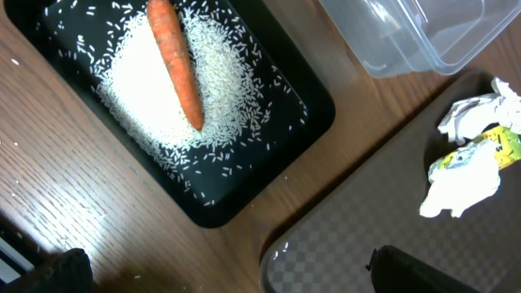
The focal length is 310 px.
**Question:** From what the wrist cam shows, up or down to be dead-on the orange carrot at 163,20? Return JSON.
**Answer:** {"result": "up"}

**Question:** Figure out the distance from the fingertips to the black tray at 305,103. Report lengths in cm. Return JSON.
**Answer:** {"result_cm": 27.7}

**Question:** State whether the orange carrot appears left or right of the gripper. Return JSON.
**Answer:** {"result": "left"}

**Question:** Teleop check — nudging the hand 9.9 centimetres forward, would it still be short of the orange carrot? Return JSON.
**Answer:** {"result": true}

